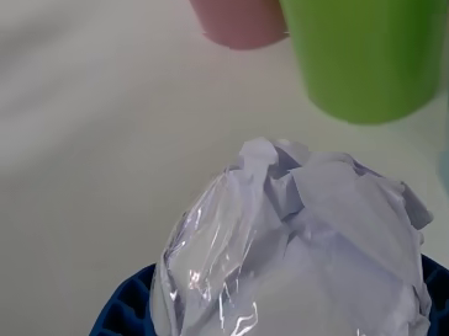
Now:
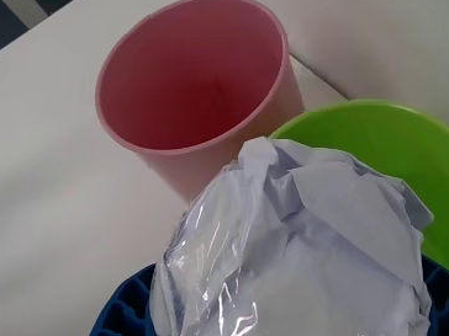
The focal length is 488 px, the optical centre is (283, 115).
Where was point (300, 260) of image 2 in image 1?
moved
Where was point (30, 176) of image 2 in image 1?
[31, 26]
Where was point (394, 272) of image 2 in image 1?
moved
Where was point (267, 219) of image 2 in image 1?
moved
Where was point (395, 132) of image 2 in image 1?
out of view
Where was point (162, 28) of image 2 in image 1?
out of view
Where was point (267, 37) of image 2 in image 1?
out of view
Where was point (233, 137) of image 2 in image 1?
out of view
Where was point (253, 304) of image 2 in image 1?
moved
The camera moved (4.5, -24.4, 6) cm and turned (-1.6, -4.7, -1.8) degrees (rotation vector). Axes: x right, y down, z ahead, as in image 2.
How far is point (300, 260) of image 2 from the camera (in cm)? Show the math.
Match in image 1: it moved, so can't triangulate
Depth by eye: about 9.9 cm
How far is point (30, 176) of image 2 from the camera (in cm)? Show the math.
Match in image 1: (31, 26)
Lens distortion: small
Corrected for the turn = (31, 26) rotated by (1.6, 4.7, 1.8) degrees = (81, 8)
Parallax in y = 8 - 176 = -168 px
Pixels from centre = 8 - 115 = -107 px
Depth = (focal length * move down - pixels from centre * move ahead) / parallax = (488 * (-24.4) - (-107) * 6) / (-168) = (-11907.2 - (-642)) / (-168) = -11265.2 / (-168) = 67.1 cm
